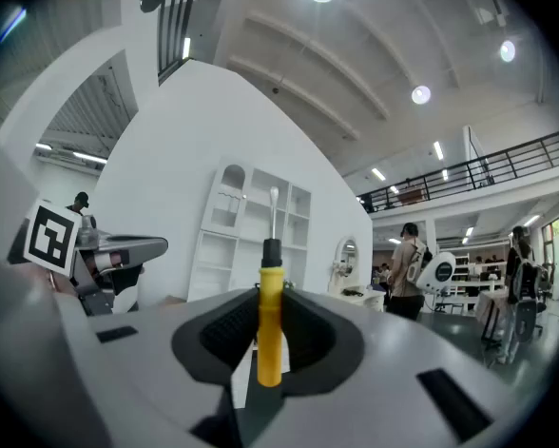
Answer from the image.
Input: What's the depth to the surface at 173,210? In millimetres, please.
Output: roughly 994 mm
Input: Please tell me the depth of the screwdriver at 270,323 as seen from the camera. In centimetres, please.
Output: roughly 9.9 cm
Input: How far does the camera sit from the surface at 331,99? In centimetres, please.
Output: roughly 386.4 cm
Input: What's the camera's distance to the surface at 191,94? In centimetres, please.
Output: roughly 110.6 cm
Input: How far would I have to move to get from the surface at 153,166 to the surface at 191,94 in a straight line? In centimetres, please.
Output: roughly 101.8 cm
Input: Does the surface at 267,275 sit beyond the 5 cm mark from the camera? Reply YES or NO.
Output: YES
